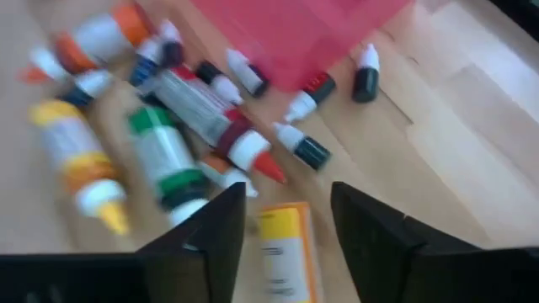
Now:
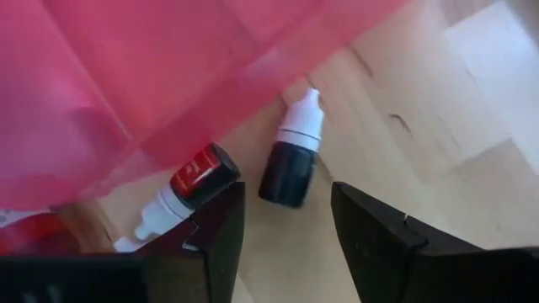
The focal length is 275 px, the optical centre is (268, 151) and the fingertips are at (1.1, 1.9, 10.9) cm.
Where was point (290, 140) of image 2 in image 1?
[364, 67]
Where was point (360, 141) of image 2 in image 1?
[394, 71]
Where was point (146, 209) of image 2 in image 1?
[293, 104]
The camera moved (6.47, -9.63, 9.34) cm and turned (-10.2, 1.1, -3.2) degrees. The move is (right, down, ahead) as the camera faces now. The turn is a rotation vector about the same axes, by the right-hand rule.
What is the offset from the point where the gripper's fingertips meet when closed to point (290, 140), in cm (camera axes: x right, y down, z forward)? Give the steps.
Match in image 1: (364, 67)
Lens distortion: small
Without the rotation = (364, 67) rotated by (10.2, -1.1, 3.2) degrees = (371, 17)
Disparity in y = 17 - 140 = -123 px
Pixels from centre = 17 - 151 = -134 px
Depth = (focal length * move down - pixels from centre * move ahead) / disparity = (275 * (-9.63) - (-134) * 9.34) / (-123) = (-2648.25 - (-1251.56)) / (-123) = -1396.69 / (-123) = 11.4 cm
Right of the camera = (x - centre x) * depth / focal length = (290 - 268) * 11.4 / 275 = 0.9 cm
Down from the camera = (y - centre y) * depth / focal length = (140 - 151) * 11.4 / 275 = -0.5 cm
Offset = (right, down, depth) - fingertips = (0.9, -0.5, 11.4) - (1.1, 1.9, 10.9) = (-0.2, -2.4, 0.5) cm
Between the fingers? no
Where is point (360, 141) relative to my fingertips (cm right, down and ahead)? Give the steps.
Match in image 1: (394, 71)
Lens distortion: small
Without the rotation = (394, 71) rotated by (10.2, -1.1, 3.2) degrees = (402, 23)
Disparity in y = 23 - 141 = -118 px
Pixels from centre = 23 - 151 = -128 px
Depth = (focal length * move down - pixels from centre * move ahead) / disparity = (275 * (-9.63) - (-128) * 9.34) / (-118) = (-2648.25 - (-1195.52)) / (-118) = -1452.73 / (-118) = 12.3 cm
Right of the camera = (x - centre x) * depth / focal length = (360 - 268) * 12.3 / 275 = 4.1 cm
Down from the camera = (y - centre y) * depth / focal length = (141 - 151) * 12.3 / 275 = -0.4 cm
Offset = (right, down, depth) - fingertips = (4.1, -0.4, 12.3) - (1.1, 1.9, 10.9) = (3.0, -2.3, 1.4) cm
Between the fingers? no
